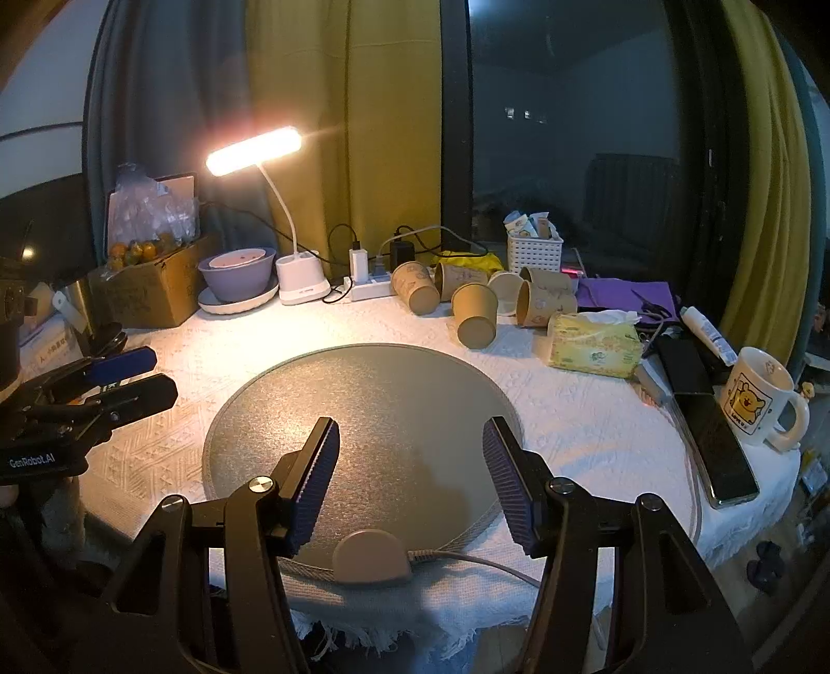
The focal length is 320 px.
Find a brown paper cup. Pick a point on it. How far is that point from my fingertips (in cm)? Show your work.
Where the fingertips would meet: at (414, 427), depth ~ 12.9 cm
Brown paper cup: at (473, 300), depth ~ 41.9 cm
Ahead = object depth - fingertip depth = 41.9 - 12.9 = 29.0 cm
Right of the fingertips ~ 8.2 cm
Down from the fingertips ~ -8.8 cm
Straight-line distance = sqrt(ahead**2 + right**2 + down**2) = sqrt(29.0**2 + 8.2**2 + (-8.8)**2) = 31.4 cm
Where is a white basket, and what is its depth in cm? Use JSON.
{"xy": [543, 253], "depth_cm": 52.3}
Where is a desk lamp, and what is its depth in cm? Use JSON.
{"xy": [301, 275], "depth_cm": 59.2}
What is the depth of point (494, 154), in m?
0.587
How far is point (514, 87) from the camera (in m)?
0.512
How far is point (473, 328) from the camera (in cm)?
40.4
